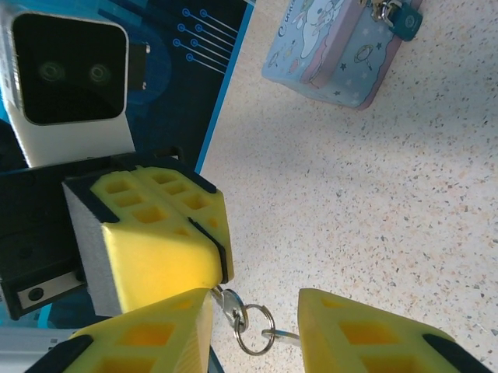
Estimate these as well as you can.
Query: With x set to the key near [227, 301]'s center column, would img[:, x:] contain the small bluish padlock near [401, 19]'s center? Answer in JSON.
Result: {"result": "yes"}
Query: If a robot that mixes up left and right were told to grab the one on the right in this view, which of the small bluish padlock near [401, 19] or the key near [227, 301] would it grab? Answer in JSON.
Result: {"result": "the key"}
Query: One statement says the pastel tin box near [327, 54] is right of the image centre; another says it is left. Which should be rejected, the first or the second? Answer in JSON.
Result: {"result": "the second"}
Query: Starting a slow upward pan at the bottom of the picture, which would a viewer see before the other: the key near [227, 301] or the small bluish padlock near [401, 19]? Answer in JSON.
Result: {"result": "the key"}
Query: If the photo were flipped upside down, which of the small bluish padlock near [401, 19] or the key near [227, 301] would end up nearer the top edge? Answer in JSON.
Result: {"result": "the key"}
